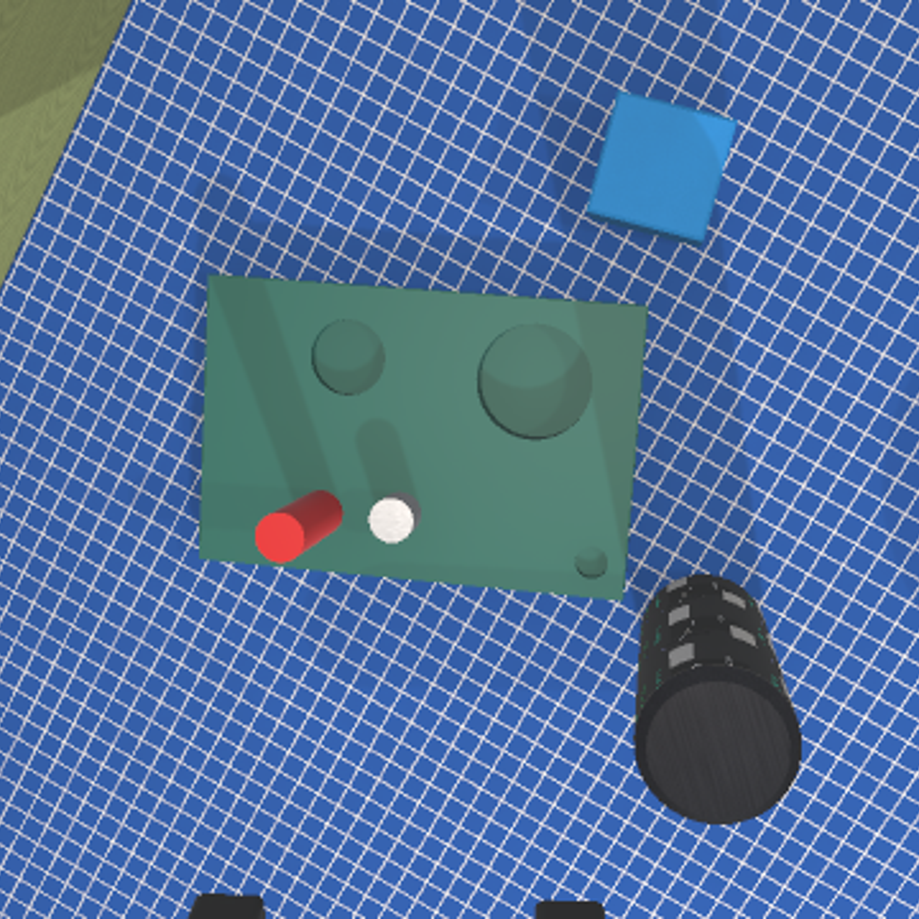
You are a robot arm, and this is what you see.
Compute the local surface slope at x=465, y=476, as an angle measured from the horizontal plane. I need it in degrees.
0

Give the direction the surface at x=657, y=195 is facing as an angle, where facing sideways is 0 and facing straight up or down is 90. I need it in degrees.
90

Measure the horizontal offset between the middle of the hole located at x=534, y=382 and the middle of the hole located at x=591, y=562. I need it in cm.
7.9

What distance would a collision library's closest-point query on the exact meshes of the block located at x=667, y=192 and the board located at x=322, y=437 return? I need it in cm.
2.8

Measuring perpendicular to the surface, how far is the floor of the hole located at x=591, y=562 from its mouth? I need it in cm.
0.4

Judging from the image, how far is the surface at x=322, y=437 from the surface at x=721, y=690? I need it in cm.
21.2

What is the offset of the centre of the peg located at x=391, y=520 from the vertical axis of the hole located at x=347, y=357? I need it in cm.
6.9

